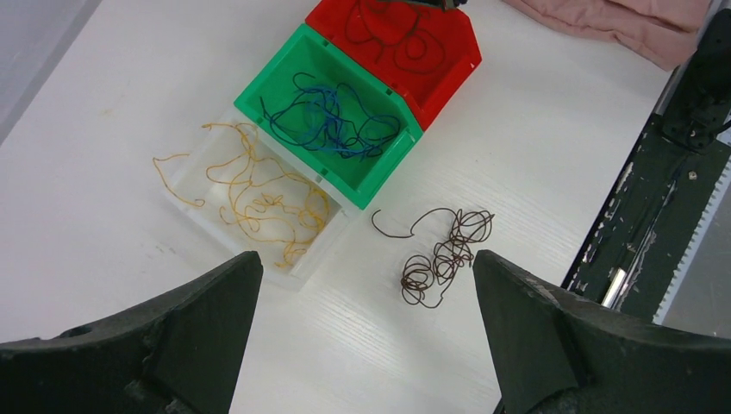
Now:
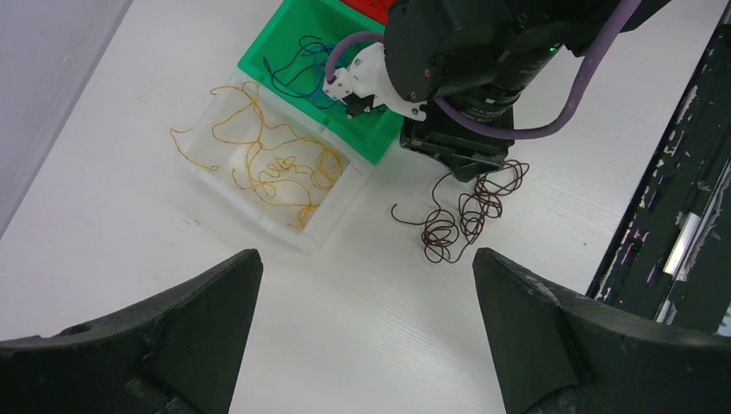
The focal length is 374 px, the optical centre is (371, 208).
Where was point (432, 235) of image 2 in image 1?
[409, 279]
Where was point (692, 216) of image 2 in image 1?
[620, 272]
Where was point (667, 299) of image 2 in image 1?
hidden
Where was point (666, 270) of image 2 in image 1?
hidden
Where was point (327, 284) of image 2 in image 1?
[307, 319]
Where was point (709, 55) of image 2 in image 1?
[643, 138]
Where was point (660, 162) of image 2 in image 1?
[601, 225]
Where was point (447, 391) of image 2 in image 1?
out of view
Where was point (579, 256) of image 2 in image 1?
hidden
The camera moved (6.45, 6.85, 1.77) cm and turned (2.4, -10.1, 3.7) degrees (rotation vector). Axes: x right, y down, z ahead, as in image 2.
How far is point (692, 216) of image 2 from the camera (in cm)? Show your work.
In image 1: (620, 272)
Lens distortion: small
With the camera's turn undone = (620, 272) rotated by (-2.4, 10.1, -3.7) degrees = (737, 278)
Shift in y = 278 - 216 = 62 px
Pixels from centre = 278 - 208 = 70 px
Depth = (focal length × move down - pixels from centre × move ahead) / shift = (374 × 6.85 - 70 × 1.77) / 62 = (2561.9 - 123.9) / 62 = 2438 / 62 = 39.3 cm
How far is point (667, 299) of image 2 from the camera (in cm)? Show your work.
In image 1: hidden, so can't triangulate
Depth ≈ 38.3 cm
